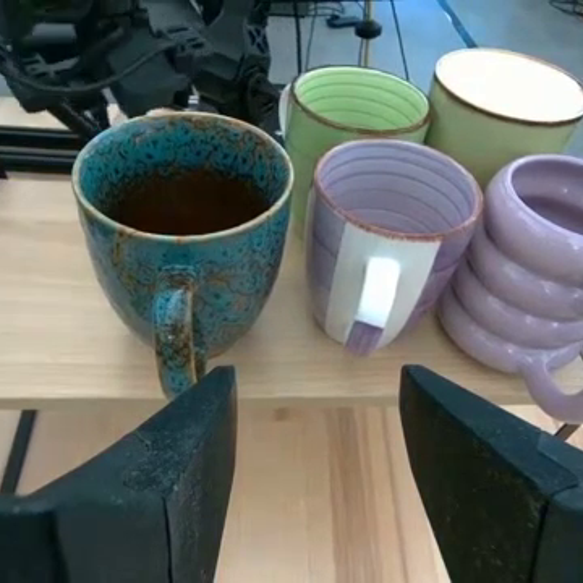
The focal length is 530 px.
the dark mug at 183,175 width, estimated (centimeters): 10.3
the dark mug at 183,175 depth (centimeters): 27.7
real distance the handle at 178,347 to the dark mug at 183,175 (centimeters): 11.6
